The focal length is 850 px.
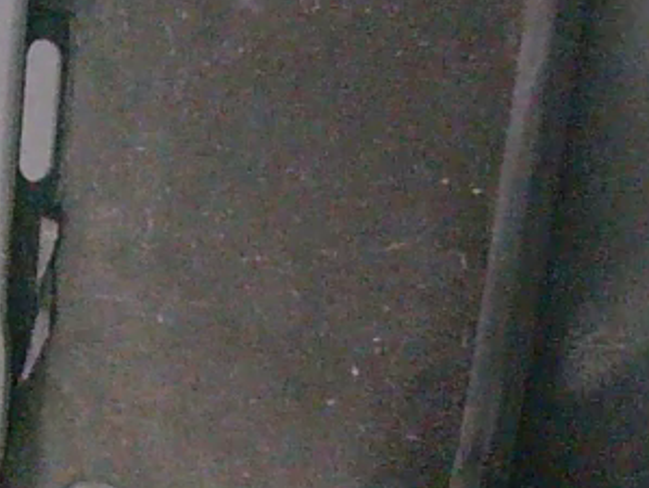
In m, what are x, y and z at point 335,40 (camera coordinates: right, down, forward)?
(0.001, -0.024, 0.100)

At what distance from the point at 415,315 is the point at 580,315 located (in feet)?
0.06

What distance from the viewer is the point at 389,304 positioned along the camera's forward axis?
98mm

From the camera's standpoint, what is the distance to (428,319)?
0.313 ft

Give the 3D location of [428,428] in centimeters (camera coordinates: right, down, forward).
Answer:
(1.2, 2.1, 9.6)

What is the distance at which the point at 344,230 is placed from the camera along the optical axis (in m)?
0.10

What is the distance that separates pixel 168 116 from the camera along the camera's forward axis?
0.12m

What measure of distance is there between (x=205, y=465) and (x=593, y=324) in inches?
2.21

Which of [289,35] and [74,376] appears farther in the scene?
[74,376]

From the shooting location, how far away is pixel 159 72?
0.12m

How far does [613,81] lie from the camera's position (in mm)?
86

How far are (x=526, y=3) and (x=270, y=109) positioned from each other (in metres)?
0.04

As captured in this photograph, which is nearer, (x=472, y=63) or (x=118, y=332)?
(x=472, y=63)

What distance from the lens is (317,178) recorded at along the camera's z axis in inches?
4.04

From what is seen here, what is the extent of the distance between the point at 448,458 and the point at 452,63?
1.73 inches

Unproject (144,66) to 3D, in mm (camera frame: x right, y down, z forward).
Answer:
(-24, -24, 116)

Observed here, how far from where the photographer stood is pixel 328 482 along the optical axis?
0.10 meters

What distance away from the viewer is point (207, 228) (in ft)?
0.37

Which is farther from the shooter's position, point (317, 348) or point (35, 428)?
point (35, 428)
